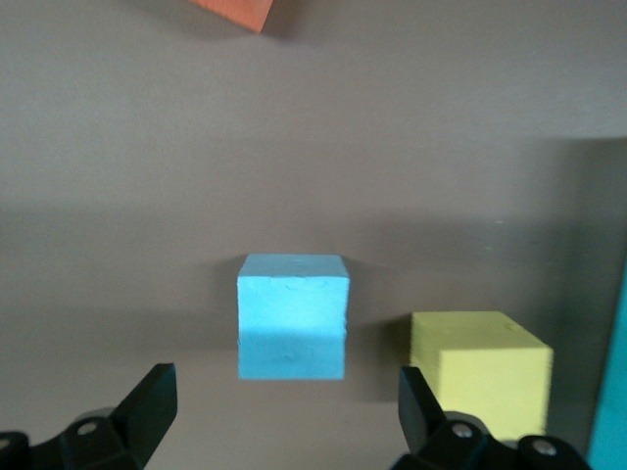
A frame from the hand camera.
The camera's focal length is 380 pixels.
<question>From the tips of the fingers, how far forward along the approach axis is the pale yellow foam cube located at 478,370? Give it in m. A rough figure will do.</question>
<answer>0.05 meters.</answer>
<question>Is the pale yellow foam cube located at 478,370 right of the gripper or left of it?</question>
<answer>Right.</answer>
